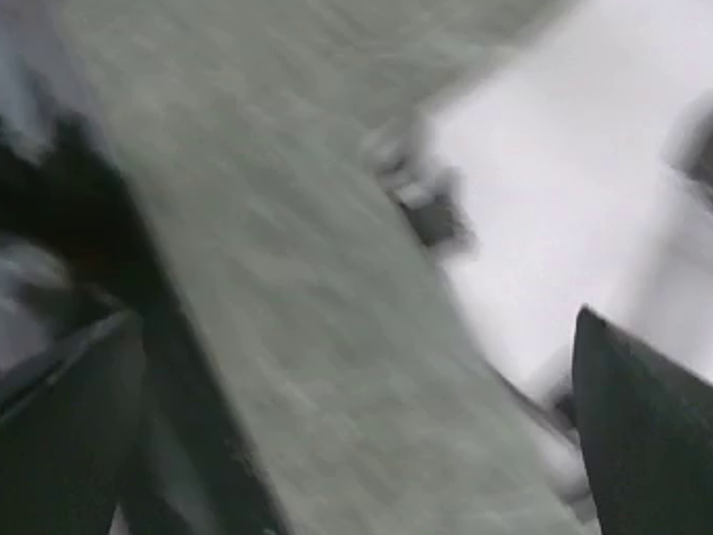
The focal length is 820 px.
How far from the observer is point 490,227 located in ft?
1.305

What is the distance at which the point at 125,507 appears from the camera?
570mm

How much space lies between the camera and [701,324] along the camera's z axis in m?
0.358

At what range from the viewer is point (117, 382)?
0.135 metres

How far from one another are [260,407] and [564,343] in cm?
22.0

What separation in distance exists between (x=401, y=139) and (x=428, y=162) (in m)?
0.045

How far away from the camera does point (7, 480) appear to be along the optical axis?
9.8 centimetres

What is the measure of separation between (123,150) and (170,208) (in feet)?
0.272

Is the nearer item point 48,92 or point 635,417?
point 635,417

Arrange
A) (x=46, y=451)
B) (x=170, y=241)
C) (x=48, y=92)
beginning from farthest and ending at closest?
1. (x=48, y=92)
2. (x=170, y=241)
3. (x=46, y=451)

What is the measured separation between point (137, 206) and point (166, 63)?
0.114 meters

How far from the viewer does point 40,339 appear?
0.668 meters

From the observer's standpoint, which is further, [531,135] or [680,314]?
[531,135]

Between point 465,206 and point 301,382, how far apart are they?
0.543 ft

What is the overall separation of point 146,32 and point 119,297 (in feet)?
0.707

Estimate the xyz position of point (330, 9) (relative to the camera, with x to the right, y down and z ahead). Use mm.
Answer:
(-17, -173, 539)

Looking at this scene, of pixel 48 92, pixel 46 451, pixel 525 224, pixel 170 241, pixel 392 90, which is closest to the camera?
pixel 46 451

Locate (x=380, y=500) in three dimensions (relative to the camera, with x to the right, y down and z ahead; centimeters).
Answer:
(1.4, 13.0, 45.9)

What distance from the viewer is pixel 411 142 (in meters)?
0.479

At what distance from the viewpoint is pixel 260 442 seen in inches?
20.38

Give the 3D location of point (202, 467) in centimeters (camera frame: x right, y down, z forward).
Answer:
(-10.0, 12.9, 53.7)

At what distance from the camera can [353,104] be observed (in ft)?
1.688

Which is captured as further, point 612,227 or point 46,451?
point 612,227
